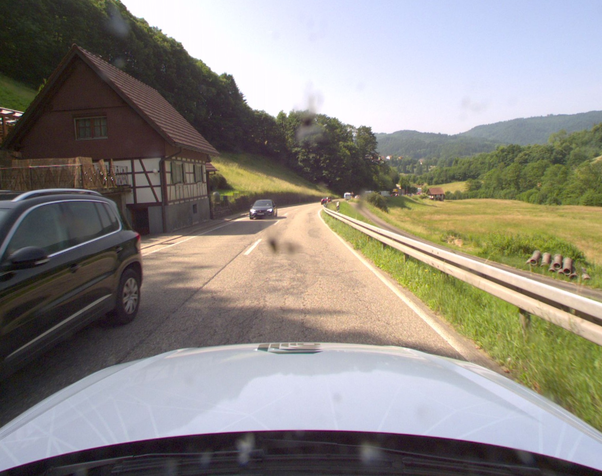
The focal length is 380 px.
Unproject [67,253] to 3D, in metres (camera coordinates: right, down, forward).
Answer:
(-2.21, 0.14, 3.56)

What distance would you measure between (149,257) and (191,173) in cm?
1684

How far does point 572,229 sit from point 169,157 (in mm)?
80699

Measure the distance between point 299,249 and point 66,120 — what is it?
13119mm

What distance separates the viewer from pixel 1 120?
18.9 meters

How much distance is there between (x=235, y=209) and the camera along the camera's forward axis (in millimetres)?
37254

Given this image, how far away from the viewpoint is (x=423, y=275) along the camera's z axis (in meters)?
6.58

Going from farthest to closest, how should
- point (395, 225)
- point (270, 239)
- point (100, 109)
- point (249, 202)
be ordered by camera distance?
point (395, 225)
point (249, 202)
point (100, 109)
point (270, 239)

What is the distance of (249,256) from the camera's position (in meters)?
10.3

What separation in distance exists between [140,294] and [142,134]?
540 inches

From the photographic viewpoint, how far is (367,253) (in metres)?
10.2

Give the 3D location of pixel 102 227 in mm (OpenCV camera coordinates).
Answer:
(-2348, -125, 4413)

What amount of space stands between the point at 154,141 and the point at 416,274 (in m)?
14.1

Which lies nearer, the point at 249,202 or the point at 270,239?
the point at 270,239

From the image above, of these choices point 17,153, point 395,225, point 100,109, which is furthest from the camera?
point 395,225

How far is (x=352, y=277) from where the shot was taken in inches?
298

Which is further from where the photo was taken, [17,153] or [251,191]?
[251,191]

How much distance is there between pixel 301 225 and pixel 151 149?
8764 millimetres

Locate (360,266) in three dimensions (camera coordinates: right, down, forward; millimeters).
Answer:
(1295, 600, 8708)

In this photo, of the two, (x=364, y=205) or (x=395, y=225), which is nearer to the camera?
(x=395, y=225)

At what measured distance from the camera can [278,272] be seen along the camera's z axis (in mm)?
7942

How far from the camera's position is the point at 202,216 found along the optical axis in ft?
76.5

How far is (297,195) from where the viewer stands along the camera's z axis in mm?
76908
